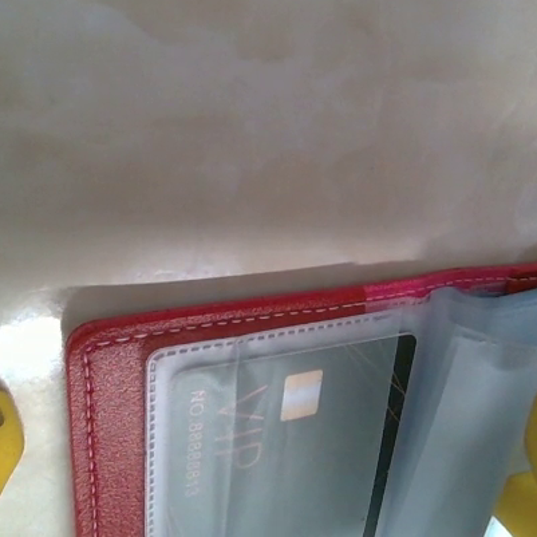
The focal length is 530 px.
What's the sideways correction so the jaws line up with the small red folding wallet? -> Left 2.7 centimeters.
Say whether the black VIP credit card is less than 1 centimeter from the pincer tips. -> Nope.
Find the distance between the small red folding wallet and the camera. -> 9.3 centimeters.
